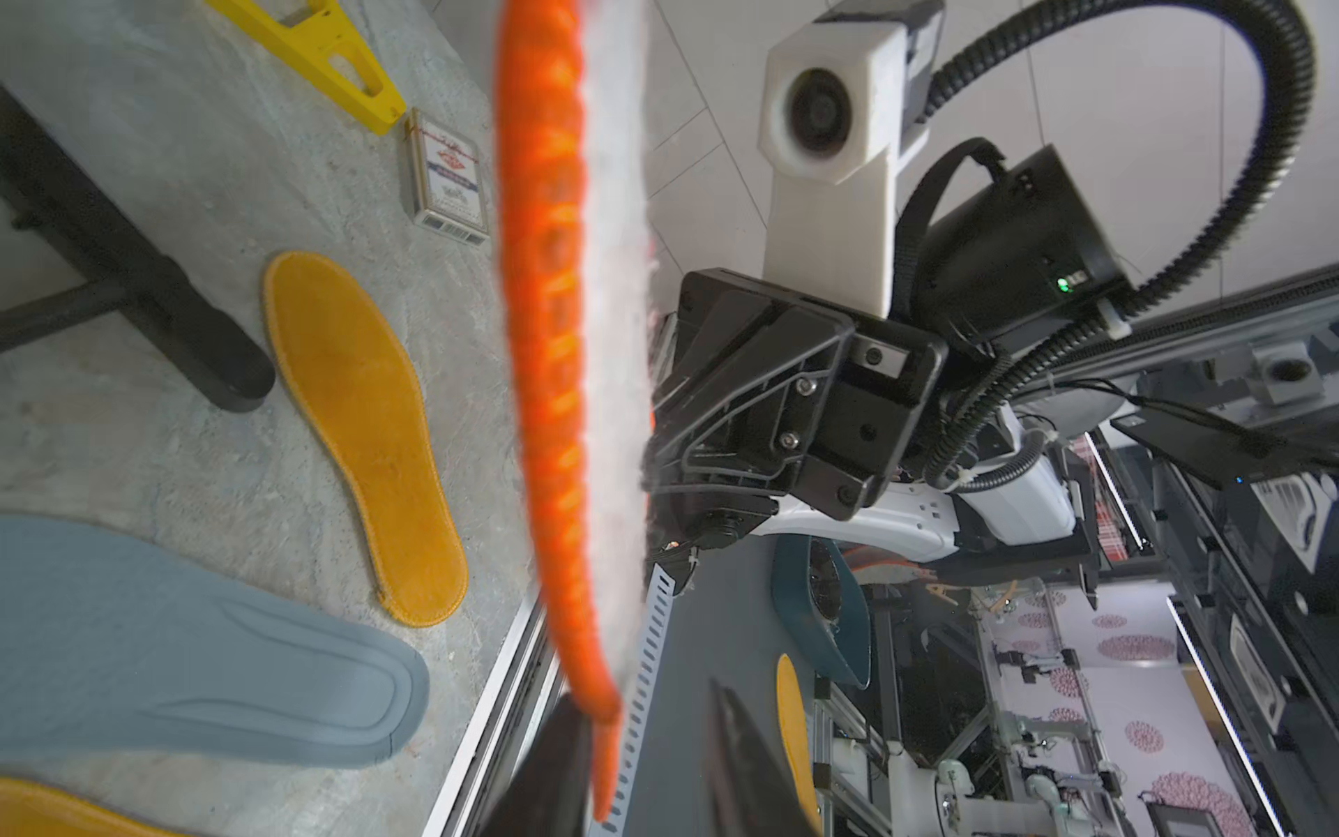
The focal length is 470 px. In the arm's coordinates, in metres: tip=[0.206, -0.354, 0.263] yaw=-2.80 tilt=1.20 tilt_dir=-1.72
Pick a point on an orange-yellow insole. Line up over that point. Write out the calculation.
Orange-yellow insole: pixel (346, 367)
Where the gripper would land: (261, 707)
Error right in the picture ≈ -0.017 m, ignoring height (the point only appears right of the landing spot because of the viewpoint)
Error up in the picture ≈ 0.182 m
Picture right, in the arm's axes = (cos(yaw), sin(yaw)) = (cos(-2.80), sin(-2.80)) = (-0.942, -0.335)
Picture up, in the arm's axes = (-sin(yaw), cos(yaw)) = (0.335, -0.942)
Move = error right × picture right + error up × picture up = -0.017 × (-0.942, -0.335) + 0.182 × (0.335, -0.942) = (0.077, -0.166) m
Target = tip + move = (0.206, -0.354) + (0.077, -0.166) = (0.283, -0.520) m
Distance to move = √(0.077² + (-0.166)²) = 0.183 m
Lined up before the move (within 0.02 m)? 0.183 ≥ 0.02, so no
